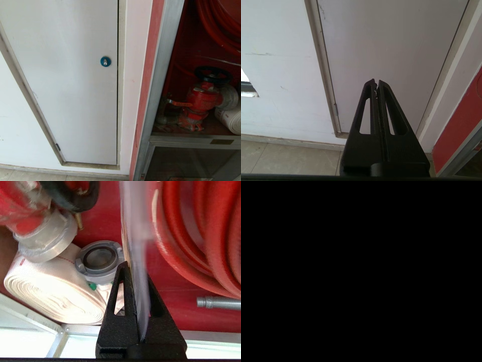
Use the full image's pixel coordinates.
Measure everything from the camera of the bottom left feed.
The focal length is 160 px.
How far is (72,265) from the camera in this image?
338mm

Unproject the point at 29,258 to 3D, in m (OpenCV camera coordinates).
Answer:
(-0.142, -0.021, 0.253)

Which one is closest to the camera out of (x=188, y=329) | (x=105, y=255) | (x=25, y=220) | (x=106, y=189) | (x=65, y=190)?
(x=65, y=190)

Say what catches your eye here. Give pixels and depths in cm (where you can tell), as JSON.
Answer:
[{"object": "inspection card", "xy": [135, 231]}, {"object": "white rolled hose", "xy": [56, 291], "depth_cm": 34.3}]

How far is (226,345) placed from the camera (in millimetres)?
385

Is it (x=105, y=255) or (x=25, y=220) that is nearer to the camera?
(x=25, y=220)

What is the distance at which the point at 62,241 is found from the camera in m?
0.243

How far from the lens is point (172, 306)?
0.498m

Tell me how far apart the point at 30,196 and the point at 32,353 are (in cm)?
55.9

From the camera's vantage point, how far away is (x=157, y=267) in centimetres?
43.4

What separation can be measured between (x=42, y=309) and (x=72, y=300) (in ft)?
0.358

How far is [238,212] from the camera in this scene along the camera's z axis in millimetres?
135

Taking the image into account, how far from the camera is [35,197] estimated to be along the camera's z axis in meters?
0.191

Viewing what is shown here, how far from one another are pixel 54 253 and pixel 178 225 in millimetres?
179

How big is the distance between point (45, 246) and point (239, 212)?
0.234 metres

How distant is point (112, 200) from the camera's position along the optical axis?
11.19 inches

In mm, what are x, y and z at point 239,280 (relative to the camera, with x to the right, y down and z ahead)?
(136, 11, 188)

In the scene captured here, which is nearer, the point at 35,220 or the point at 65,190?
the point at 65,190
